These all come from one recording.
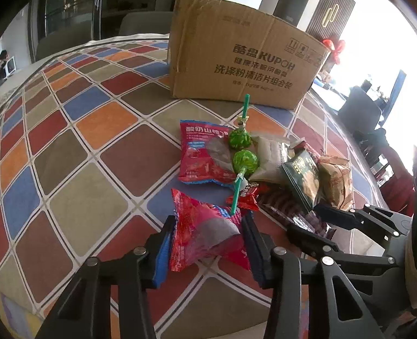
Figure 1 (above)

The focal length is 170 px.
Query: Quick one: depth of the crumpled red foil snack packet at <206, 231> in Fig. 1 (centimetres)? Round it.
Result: ~10 cm.
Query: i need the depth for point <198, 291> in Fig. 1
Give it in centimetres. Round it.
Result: ~10 cm.
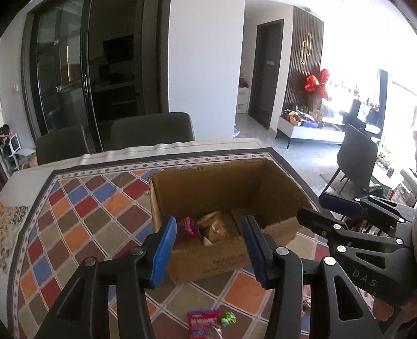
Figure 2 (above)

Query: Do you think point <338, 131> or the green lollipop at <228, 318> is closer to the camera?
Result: The green lollipop at <228, 318>.
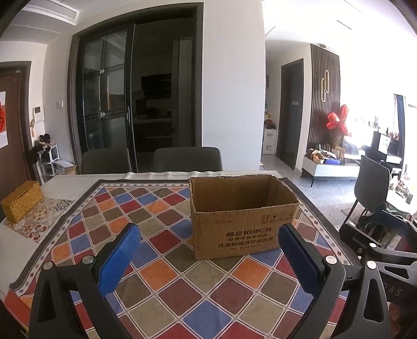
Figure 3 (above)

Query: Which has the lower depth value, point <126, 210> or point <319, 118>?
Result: Point <126, 210>.
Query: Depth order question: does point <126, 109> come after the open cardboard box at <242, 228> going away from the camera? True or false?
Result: True.
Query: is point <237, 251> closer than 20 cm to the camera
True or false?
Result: False.
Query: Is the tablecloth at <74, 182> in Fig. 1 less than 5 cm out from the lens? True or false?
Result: False.
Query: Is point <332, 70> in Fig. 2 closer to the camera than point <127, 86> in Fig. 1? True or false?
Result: False.
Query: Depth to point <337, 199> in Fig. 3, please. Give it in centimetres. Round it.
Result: ~188 cm.
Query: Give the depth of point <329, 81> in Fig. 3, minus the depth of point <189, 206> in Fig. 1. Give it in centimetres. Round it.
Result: 179 cm.
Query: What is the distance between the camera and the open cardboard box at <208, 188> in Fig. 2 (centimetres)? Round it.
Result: ~32 cm.
